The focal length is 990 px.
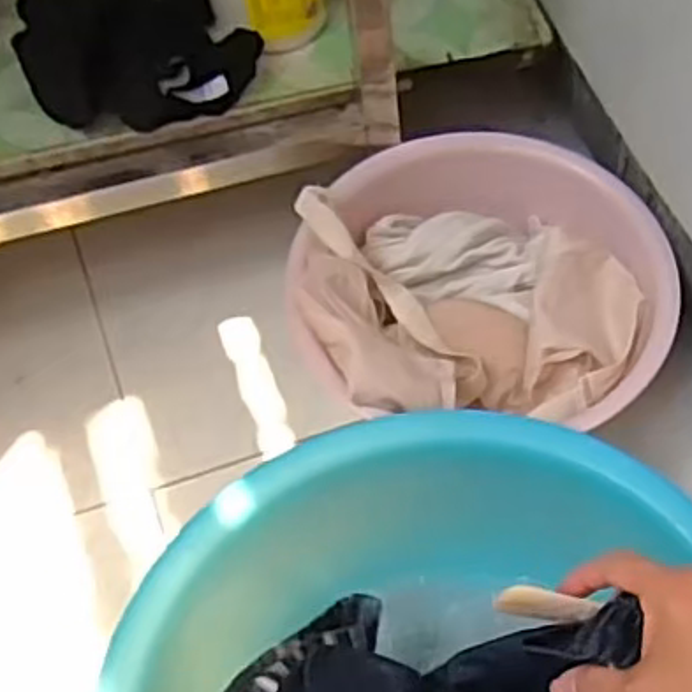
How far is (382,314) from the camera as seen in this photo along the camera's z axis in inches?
28.59

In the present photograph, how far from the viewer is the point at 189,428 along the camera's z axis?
77.6 centimetres

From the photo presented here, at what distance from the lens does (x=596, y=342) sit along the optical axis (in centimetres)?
70.6

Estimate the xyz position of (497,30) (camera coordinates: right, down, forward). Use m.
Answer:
(0.115, -0.230, 0.759)

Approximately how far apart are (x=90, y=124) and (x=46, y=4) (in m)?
0.075

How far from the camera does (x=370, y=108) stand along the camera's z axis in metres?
0.740

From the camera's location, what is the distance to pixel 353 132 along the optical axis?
76.0cm

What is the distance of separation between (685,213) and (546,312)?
0.120 meters

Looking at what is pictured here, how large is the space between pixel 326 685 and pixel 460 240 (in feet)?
1.254

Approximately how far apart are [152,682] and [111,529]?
0.673ft

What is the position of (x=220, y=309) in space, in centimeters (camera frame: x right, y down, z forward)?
(-9.6, -2.6, 83.0)

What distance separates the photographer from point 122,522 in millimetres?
740

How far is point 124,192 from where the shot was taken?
35.46 inches

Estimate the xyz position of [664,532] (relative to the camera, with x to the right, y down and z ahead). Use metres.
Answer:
(0.190, 0.111, 0.561)

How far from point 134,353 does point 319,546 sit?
27.7cm

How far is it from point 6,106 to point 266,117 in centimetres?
17.1

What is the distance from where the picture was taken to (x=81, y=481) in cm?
75.9

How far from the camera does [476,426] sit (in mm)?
610
